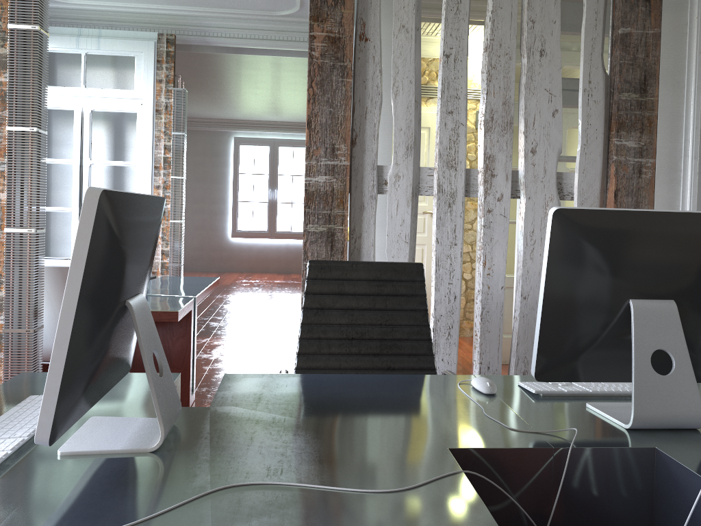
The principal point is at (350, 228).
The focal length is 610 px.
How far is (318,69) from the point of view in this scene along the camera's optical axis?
2399mm

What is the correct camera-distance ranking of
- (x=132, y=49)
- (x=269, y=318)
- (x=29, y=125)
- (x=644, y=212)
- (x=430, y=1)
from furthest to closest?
(x=269, y=318) → (x=132, y=49) → (x=430, y=1) → (x=29, y=125) → (x=644, y=212)

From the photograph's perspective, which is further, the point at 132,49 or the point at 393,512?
the point at 132,49

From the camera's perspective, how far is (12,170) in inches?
93.3

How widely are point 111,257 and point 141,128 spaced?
15.7 feet

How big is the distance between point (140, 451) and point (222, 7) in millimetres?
4945

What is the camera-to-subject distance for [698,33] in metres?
2.51

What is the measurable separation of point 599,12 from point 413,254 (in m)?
1.28

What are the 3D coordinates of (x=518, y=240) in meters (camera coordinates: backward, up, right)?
(-2.55, -0.05, 0.71)

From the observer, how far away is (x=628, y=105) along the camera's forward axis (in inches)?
99.1

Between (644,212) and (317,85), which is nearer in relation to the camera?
(644,212)

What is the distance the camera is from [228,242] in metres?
12.0

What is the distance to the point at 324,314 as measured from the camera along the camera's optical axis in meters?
2.11

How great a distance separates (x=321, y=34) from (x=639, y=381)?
1711mm

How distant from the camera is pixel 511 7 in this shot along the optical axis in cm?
251

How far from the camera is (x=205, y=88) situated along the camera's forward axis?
8.91 m

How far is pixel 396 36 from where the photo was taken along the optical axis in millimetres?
2468

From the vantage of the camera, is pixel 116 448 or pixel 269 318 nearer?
pixel 116 448

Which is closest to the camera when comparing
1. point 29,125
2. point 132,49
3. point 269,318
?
point 29,125

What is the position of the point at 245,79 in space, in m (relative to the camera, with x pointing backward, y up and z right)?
(-8.23, 2.04, -1.43)

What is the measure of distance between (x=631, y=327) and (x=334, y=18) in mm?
1624

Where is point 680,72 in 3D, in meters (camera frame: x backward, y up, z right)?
(-2.53, 0.66, 1.38)

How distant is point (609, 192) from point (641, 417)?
1.44 m
